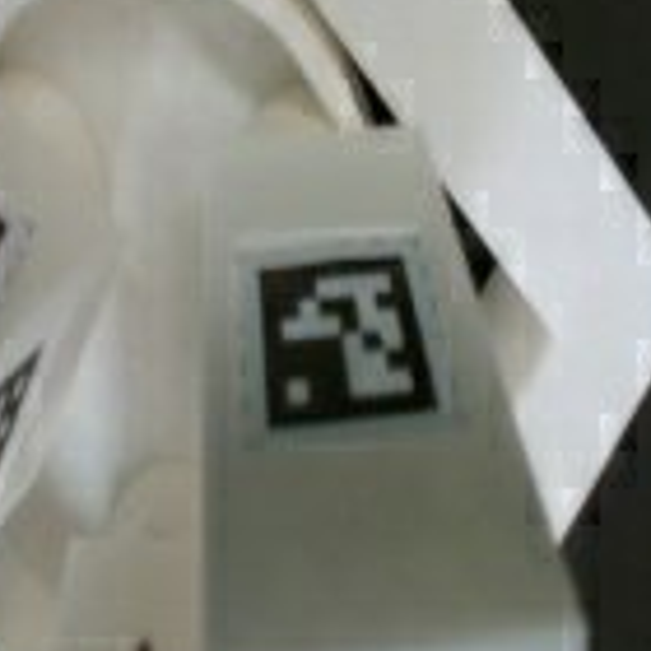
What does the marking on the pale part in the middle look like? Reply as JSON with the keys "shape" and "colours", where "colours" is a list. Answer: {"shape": "square", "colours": ["black", "white"]}
Camera distance of pixel (513, 267) in centimeters? No need to be exact. Say it as you would aloud. Answer: Fourteen centimetres
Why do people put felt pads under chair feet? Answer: Felt pads help keep the chair from scratching the floor and make it quieter to move.
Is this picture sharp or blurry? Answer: It is blurry, with soft edges and little fine detail.
Which one is less deep in the scene, the point @ (481, 99) or the point @ (351, 425)? Answer: The point @ (351, 425)
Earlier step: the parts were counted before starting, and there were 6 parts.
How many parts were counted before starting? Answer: There were 6 parts counted before starting.
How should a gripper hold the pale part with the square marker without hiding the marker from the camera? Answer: Grip it by its side edges and keep the fingers off the marker.
